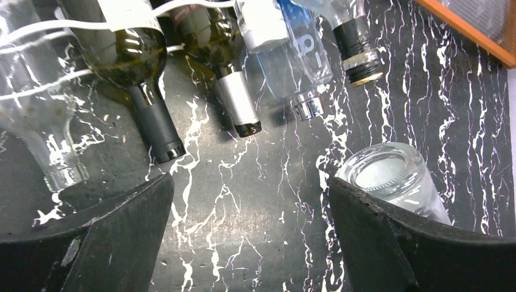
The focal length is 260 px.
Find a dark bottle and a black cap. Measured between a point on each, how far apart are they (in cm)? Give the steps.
Dark bottle: at (207, 25), depth ~ 25.7 cm
Black cap: at (246, 130), depth ~ 28.4 cm
Offset across the image ~ 10.8 cm
Depth offset = 28.4 - 25.7 = 2.7 cm
Total distance = sqrt(offset across the image**2 + depth offset**2) = sqrt(10.8**2 + 2.7**2) = 11.1 cm
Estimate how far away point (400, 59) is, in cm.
46.0
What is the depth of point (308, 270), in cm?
36.7
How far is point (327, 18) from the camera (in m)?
0.23
